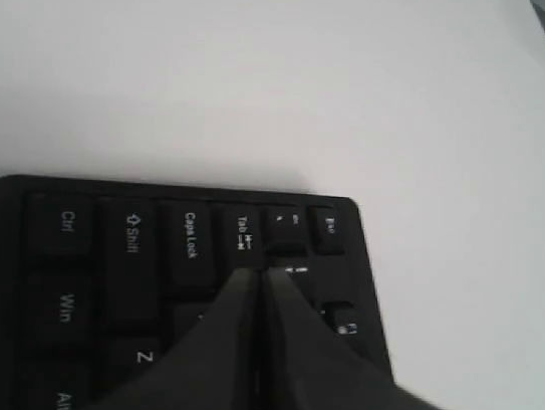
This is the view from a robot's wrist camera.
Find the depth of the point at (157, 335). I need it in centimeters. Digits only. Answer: 14.6
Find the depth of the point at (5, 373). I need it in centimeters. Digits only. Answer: 12.6
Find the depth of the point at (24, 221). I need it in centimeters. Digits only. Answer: 14.0
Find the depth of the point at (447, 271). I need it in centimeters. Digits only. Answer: 24.9
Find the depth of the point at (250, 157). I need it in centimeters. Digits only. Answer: 21.0
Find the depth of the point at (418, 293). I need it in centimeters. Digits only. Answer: 23.4
